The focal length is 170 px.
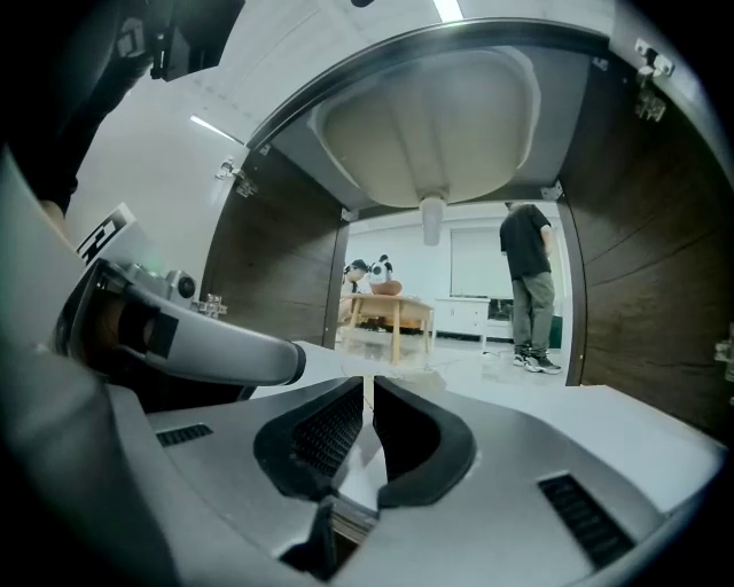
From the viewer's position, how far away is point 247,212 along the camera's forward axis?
33.9 cm

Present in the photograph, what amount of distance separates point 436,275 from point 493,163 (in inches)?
151.19

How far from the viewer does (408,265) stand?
4.18 metres

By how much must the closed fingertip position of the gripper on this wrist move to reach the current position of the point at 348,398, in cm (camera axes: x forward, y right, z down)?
(-1.9, -0.4, 0.6)

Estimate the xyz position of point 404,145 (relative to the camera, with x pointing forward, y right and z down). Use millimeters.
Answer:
(249, 64, -263)

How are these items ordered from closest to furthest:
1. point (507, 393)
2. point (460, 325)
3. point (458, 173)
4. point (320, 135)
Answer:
point (458, 173), point (320, 135), point (507, 393), point (460, 325)

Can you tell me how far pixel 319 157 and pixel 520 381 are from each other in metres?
1.42

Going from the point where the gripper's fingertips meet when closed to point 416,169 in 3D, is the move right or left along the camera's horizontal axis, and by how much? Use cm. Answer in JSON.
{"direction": "right", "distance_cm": 9.9}

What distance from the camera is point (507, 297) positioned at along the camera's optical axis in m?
3.09

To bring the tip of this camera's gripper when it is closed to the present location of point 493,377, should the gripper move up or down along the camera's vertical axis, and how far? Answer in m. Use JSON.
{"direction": "down", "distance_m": 0.471}

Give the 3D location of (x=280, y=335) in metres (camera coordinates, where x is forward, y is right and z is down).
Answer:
(0.437, -0.240, 0.117)

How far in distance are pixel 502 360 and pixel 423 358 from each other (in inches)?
32.39

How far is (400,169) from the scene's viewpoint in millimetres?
299

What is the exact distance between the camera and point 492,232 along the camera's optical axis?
3.38 meters

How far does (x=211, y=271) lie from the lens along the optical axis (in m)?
0.28

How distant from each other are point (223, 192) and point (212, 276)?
179 millimetres

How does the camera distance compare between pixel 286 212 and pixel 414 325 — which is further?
pixel 414 325

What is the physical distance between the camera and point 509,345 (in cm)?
258.5

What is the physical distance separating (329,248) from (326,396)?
1.884 ft

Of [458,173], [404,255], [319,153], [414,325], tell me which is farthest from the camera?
[404,255]

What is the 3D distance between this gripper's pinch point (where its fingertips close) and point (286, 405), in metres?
0.05

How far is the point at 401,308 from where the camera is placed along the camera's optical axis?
3.598ft

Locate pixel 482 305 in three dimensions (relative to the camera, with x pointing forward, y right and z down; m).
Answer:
(2.844, 2.097, 0.239)

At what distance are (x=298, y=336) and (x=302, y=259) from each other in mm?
232

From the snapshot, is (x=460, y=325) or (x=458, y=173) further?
(x=460, y=325)

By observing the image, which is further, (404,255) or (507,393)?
(404,255)

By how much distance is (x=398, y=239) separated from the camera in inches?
174.60
